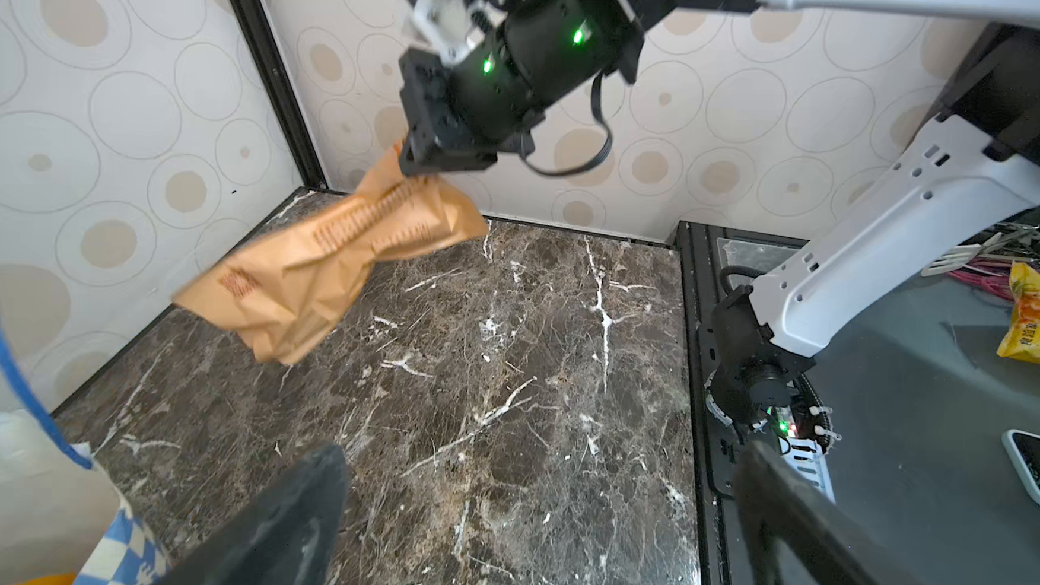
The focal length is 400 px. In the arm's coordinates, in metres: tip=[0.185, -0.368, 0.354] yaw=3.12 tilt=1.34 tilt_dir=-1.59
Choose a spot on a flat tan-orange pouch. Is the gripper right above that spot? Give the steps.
Flat tan-orange pouch: pixel (321, 261)
Where the gripper would land: below the image
Gap right in the image ~ -0.177 m
Gap up in the image ~ 0.198 m
Image right, in the arm's axes = (cos(yaw), sin(yaw)) = (cos(3.12), sin(3.12)) = (-1.000, 0.022)
Image up, in the arm's axes = (-sin(yaw), cos(yaw)) = (-0.022, -1.000)
Move = gap right * image right + gap up * image up = -0.177 * (-1.000, 0.022) + 0.198 * (-0.022, -1.000) = (0.173, -0.202) m
New position = tip + move = (0.185, -0.368) + (0.173, -0.202) = (0.358, -0.570) m
Distance to move = sqrt(0.173**2 + (-0.202)**2) = 0.266 m
Lined up (within 0.02 m)? 0.266 >= 0.02, so no
